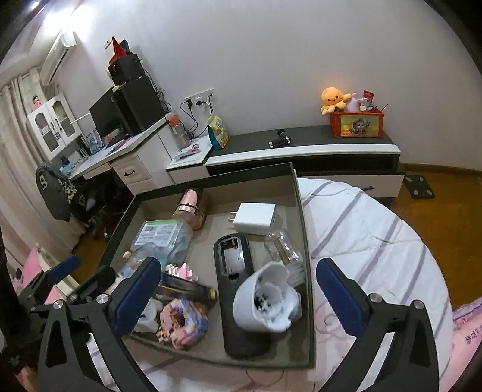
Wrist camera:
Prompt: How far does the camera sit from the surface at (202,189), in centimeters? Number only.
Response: 28.6

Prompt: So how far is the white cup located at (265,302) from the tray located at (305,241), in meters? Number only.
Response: 0.062

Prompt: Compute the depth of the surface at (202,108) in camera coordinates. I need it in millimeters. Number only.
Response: 1198

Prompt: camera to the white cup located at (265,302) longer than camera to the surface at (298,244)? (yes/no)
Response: No.

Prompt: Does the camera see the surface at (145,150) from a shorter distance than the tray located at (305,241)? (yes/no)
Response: No.

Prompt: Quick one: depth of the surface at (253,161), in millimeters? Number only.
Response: 1005

